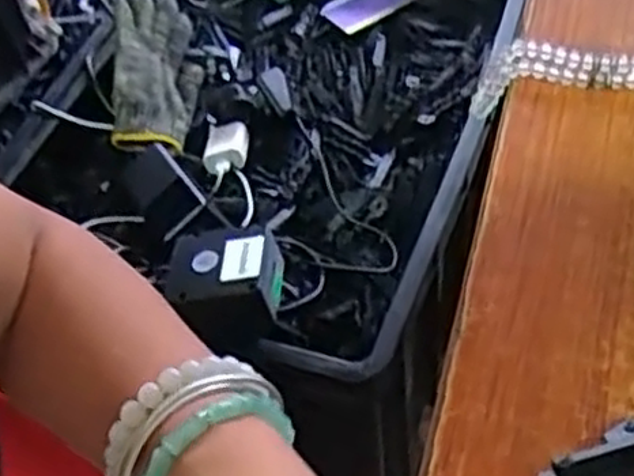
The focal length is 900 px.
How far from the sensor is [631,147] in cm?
39.2

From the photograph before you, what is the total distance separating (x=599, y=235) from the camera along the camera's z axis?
36.2 cm

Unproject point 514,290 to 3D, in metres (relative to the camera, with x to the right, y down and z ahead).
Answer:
(0.077, 0.020, 0.347)

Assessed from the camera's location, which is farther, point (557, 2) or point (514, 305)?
point (557, 2)

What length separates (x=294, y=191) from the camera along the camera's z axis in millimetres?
871

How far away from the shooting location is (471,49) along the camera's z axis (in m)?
0.97

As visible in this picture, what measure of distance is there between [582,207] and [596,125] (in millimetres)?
51

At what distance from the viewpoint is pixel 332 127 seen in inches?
36.26

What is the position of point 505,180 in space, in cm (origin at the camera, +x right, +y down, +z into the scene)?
(8.2, -2.5, 38.7)

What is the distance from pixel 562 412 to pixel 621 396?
2.2 centimetres

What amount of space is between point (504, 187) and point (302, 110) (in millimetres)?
577

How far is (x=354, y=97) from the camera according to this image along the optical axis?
37.51 inches

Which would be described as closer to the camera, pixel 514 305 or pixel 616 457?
pixel 616 457

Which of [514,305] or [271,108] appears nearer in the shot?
[514,305]

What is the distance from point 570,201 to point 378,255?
43.2 centimetres

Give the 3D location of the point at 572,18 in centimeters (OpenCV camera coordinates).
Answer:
(13.3, -11.4, 46.1)

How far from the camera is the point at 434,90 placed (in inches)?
37.11

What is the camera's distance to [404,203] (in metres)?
0.82

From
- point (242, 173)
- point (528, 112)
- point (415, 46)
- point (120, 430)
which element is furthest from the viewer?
point (415, 46)

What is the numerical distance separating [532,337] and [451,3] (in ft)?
2.50

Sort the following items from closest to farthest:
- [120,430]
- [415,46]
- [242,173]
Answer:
1. [120,430]
2. [242,173]
3. [415,46]

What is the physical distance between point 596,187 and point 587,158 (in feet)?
0.06

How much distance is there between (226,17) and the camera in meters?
1.05
